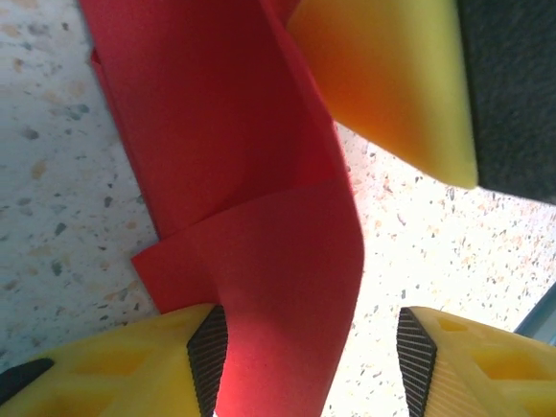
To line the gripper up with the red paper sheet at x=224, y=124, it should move 2.0 cm left and 4.7 cm up.
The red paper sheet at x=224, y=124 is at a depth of 8.4 cm.
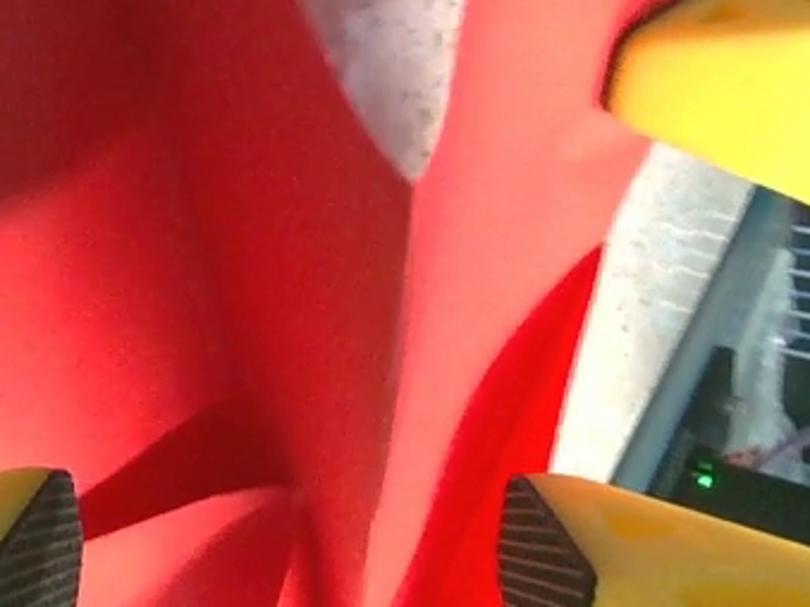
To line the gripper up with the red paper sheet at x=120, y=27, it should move 2.1 cm left and 3.7 cm up.
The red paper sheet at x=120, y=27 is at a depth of 11.5 cm.
